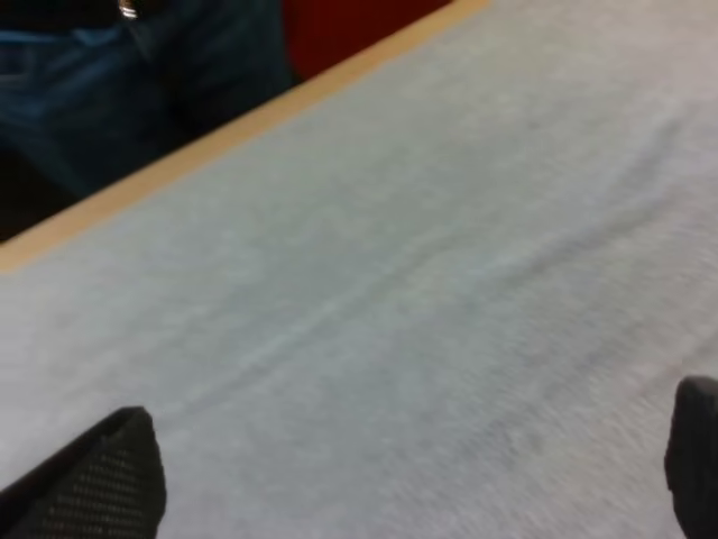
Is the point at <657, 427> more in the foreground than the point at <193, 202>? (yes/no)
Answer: yes
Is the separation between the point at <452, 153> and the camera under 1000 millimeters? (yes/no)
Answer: yes
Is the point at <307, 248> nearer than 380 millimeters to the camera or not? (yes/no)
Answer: no
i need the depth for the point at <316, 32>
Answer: 1009 millimeters
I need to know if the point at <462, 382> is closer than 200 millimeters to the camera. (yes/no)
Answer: no
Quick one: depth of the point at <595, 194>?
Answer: 614 millimeters
